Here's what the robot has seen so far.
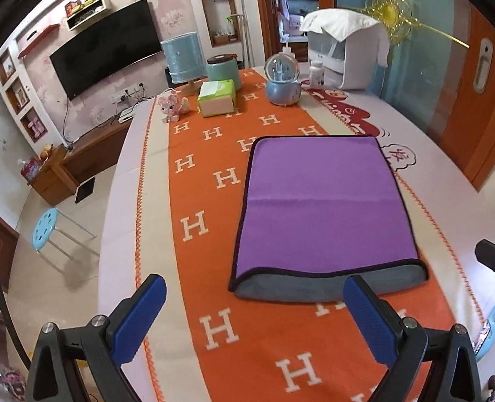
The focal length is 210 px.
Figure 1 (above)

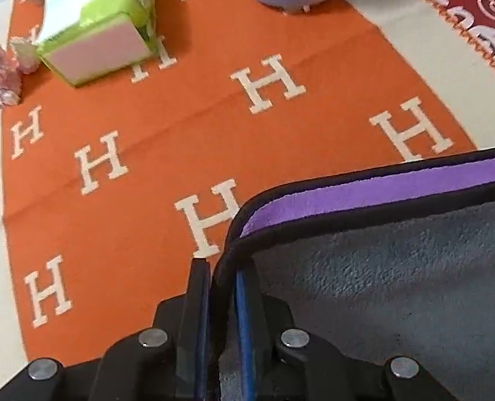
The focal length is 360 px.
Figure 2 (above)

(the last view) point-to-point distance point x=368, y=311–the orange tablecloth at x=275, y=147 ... 14.2 cm
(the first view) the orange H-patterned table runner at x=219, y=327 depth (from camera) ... 23.9 cm
